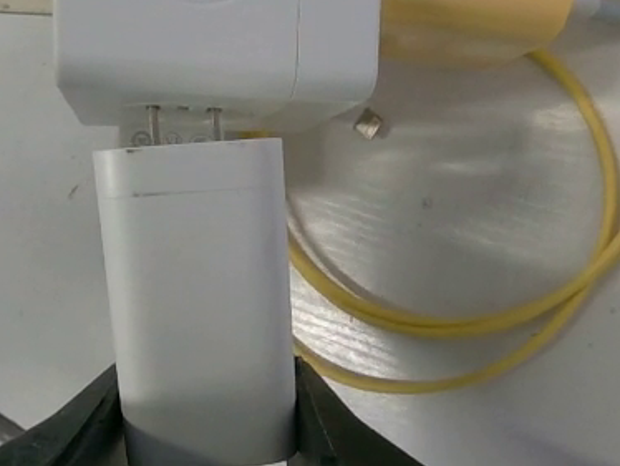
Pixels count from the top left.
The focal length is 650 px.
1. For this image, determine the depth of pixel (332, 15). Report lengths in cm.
That's 11.0 cm.
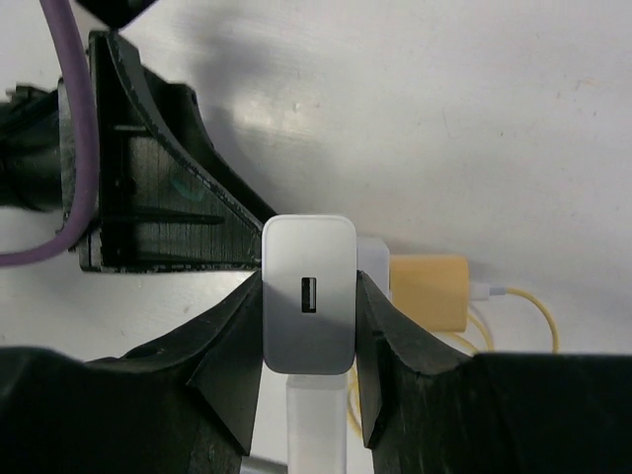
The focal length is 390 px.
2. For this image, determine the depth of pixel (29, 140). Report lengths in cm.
That's 16.4 cm.
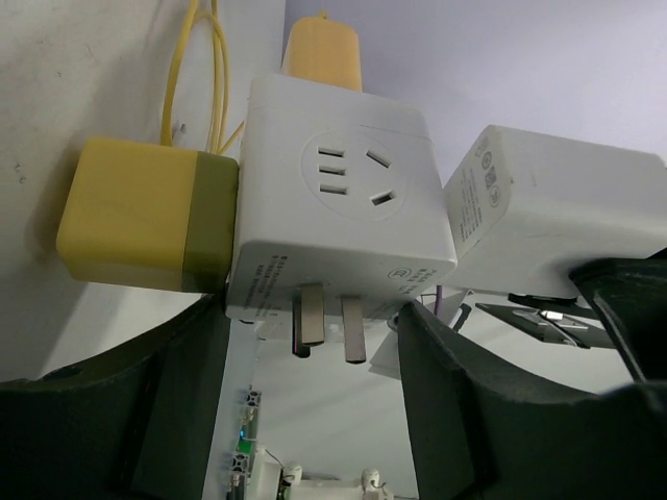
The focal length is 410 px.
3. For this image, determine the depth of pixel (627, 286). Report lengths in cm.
That's 12.0 cm.
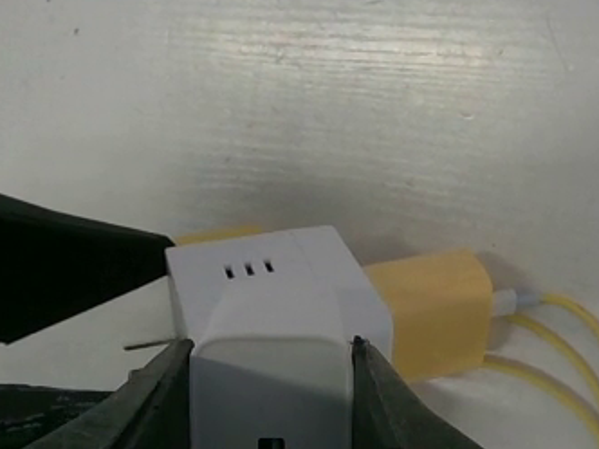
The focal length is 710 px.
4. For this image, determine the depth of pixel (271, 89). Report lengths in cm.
That's 29.9 cm.
